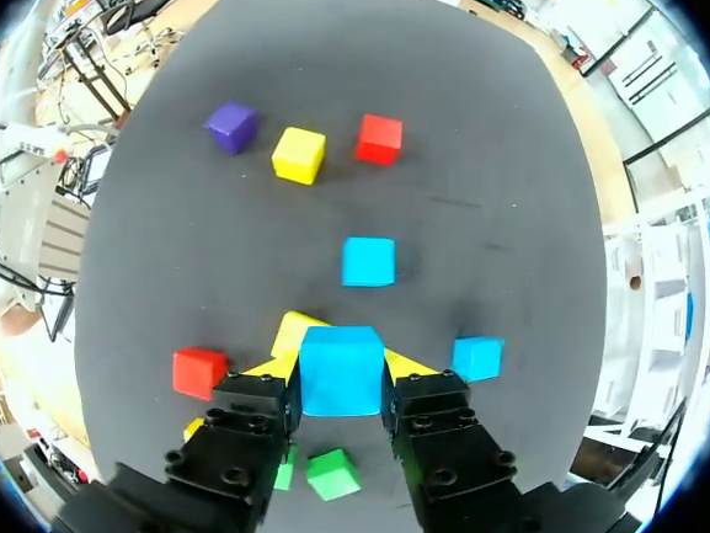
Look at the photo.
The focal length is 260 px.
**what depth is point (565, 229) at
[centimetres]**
24.2

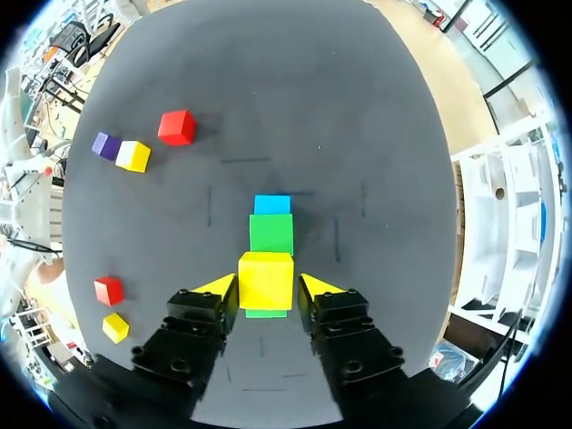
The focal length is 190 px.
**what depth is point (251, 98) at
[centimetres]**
19.3

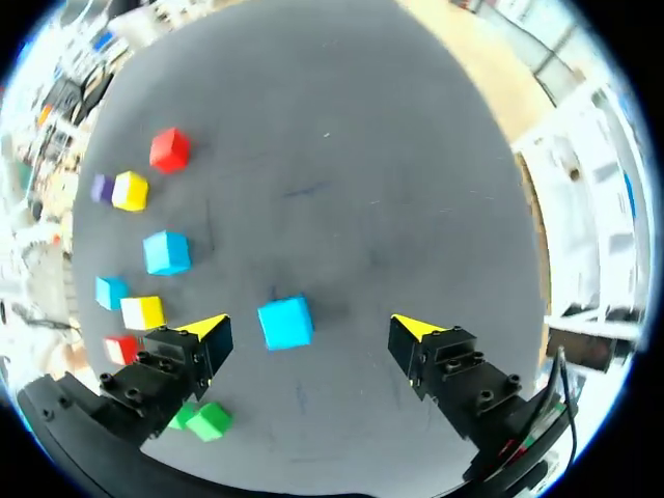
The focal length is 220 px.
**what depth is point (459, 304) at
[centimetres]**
16.2

